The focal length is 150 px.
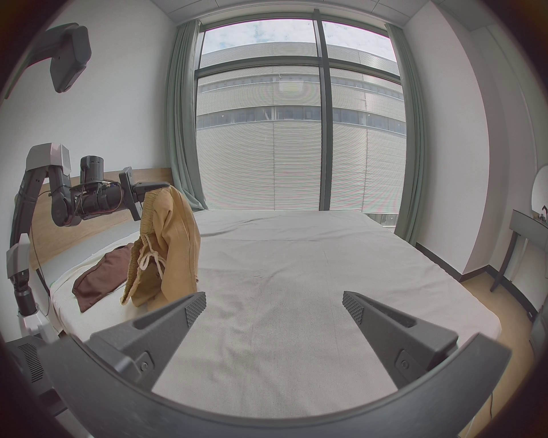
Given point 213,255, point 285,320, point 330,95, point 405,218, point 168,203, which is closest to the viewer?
point 168,203

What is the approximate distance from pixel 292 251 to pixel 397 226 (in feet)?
4.761

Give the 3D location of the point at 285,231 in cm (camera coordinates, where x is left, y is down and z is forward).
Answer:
(-7.1, 7.8, 91.9)

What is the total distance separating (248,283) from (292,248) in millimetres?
301

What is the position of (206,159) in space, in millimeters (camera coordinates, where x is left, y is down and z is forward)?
(713, -625, 1413)

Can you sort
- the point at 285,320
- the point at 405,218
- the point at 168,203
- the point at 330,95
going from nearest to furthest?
the point at 168,203
the point at 285,320
the point at 330,95
the point at 405,218

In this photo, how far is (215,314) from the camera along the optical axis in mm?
358

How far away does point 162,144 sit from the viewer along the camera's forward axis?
4.083 ft

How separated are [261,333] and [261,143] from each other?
1.495m

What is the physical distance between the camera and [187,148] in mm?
1266

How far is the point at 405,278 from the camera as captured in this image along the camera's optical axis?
1.408 ft

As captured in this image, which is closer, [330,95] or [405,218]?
[330,95]

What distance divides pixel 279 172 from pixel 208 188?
78.0cm

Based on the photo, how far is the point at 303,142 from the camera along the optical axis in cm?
137.6

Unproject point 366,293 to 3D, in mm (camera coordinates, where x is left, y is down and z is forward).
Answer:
(-299, 240, 398)

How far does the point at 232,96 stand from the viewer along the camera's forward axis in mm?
1239

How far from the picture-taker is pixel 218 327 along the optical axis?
0.318 meters

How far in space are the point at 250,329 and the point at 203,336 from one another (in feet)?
0.402

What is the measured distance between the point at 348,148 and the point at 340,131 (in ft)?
0.620

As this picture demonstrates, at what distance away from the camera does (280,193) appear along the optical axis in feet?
4.961

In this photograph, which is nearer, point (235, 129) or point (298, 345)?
point (298, 345)

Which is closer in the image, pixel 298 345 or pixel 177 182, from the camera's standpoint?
pixel 298 345

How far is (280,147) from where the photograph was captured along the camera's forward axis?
139.1 cm
